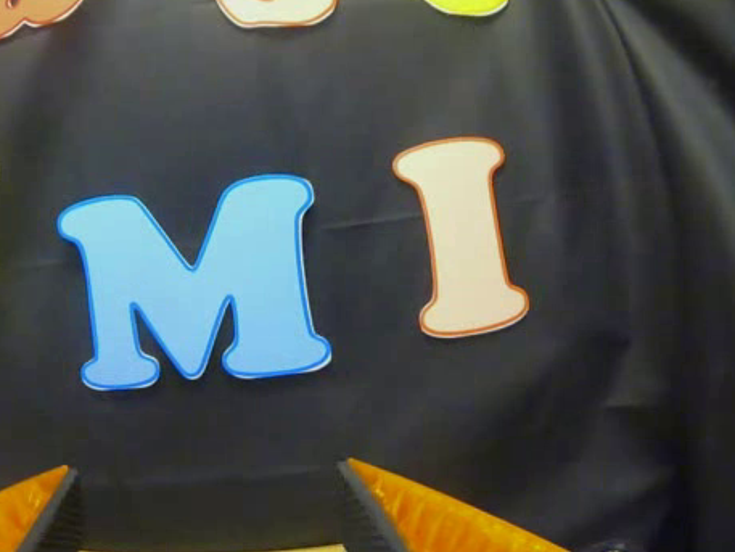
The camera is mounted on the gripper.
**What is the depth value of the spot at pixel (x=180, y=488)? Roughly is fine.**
It's about 65 centimeters away.

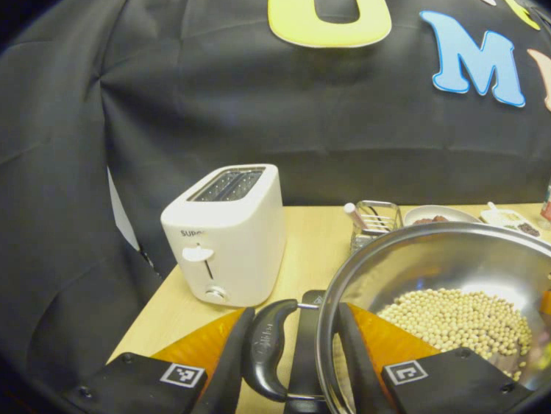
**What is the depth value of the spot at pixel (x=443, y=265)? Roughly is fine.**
It's about 21 centimeters away.

